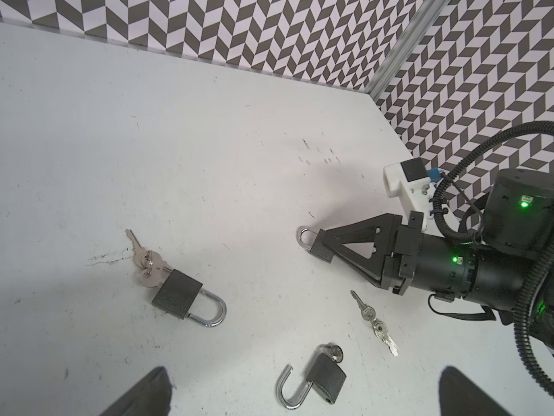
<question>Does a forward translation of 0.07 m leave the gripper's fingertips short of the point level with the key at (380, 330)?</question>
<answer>Yes</answer>
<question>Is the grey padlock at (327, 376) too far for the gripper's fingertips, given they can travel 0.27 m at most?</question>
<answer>No</answer>
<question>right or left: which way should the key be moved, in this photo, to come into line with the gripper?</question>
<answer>Left</answer>
